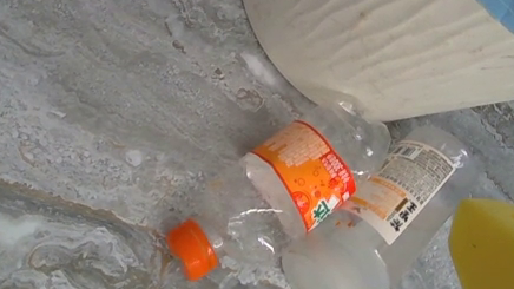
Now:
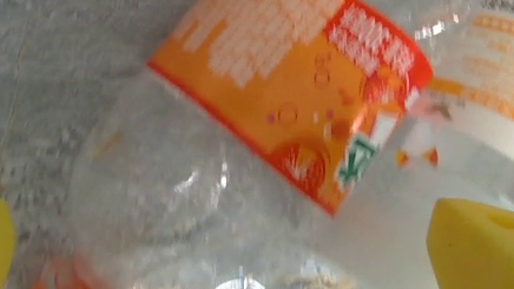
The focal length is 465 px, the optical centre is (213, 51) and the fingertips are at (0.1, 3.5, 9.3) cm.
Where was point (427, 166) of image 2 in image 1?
[346, 228]
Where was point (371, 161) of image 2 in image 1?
[326, 213]
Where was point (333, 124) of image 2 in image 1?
[315, 191]
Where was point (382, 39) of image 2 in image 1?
[339, 167]
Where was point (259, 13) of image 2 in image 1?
[299, 145]
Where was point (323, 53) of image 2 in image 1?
[318, 165]
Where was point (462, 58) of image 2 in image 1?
[369, 193]
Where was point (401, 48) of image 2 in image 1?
[345, 173]
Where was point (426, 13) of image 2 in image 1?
[357, 166]
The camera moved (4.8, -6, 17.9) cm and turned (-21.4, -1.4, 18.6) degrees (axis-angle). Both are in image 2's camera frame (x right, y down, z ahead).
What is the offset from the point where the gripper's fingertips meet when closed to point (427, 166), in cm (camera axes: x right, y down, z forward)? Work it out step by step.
Same point in image 1: (346, 228)
Lens distortion: small
Corrected for the turn = (346, 228) rotated by (21.4, 1.4, -18.6) degrees = (372, 0)
Parallax in y = 0 - 166 = -166 px
Pixels from centre = 0 - 51 = -51 px
Depth = (focal length · move down - pixels from centre · move ahead) / parallax = (465 · (-6) - (-51) · 17.9) / (-166) = (-2790 - (-912.9)) / (-166) = -1877.1 / (-166) = 11.3 cm
Right of the camera = (x - centre x) · depth / focal length = (427 - 213) · 11.3 / 465 = 5.2 cm
Down from the camera = (y - centre y) · depth / focal length = (166 - 51) · 11.3 / 465 = 2.8 cm
From the fingertips = (right, down, depth) - fingertips = (5.2, 2.8, 11.3) - (0.1, 3.5, 9.3) = (5.1, -0.7, 2.0) cm
Between the fingers? no
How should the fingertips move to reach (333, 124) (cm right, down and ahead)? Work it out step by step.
Same point in image 1: (315, 191)
Lens distortion: small
Corrected for the turn = (315, 191) rotated by (21.4, 1.4, -18.6) degrees = (335, -24)
Parallax in y = -24 - 124 = -148 px
Pixels from centre = -24 - 51 = -75 px
Depth = (focal length · move down - pixels from centre · move ahead) / parallax = (465 · (-6) - (-75) · 17.9) / (-148) = (-2790 - (-1342.5)) / (-148) = -1447.5 / (-148) = 9.8 cm
Right of the camera = (x - centre x) · depth / focal length = (333 - 213) · 9.8 / 465 = 2.5 cm
Down from the camera = (y - centre y) · depth / focal length = (124 - 51) · 9.8 / 465 = 1.5 cm
From the fingertips = (right, down, depth) - fingertips = (2.5, 1.5, 9.8) - (0.1, 3.5, 9.3) = (2.4, -2.0, 0.5) cm
Between the fingers? maybe
